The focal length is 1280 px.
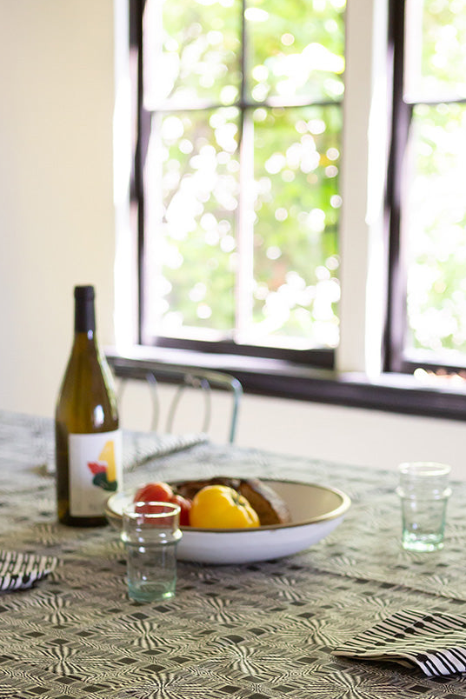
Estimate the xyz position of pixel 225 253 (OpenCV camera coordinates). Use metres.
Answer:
(-0.02, -0.30, 3.97)

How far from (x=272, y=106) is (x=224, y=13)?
346 millimetres

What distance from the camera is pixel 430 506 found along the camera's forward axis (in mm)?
1605

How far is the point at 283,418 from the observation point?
3.78 metres

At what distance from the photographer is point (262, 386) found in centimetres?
378

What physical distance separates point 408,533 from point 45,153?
116 inches

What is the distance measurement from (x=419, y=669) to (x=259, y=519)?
0.46 m

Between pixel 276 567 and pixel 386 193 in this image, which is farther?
pixel 386 193

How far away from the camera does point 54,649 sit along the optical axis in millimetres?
1247

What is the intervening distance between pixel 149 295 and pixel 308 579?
274 centimetres

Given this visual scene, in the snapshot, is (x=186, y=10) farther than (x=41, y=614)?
Yes

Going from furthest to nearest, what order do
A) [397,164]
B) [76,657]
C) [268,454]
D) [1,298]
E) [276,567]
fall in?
[1,298] → [397,164] → [268,454] → [276,567] → [76,657]

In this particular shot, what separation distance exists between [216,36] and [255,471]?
7.24ft

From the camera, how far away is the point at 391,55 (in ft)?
11.6

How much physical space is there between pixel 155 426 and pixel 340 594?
1733 millimetres

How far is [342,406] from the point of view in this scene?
3.63m

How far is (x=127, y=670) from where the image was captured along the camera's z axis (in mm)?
1187

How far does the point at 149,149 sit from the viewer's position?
13.6 feet

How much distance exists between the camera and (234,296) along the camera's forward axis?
395 centimetres

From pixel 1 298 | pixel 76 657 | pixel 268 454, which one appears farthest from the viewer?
pixel 1 298

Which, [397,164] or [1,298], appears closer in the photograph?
[397,164]

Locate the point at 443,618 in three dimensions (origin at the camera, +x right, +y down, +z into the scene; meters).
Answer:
(0.22, 0.28, 1.31)

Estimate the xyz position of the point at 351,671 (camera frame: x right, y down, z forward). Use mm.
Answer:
(111, 301, 1180)
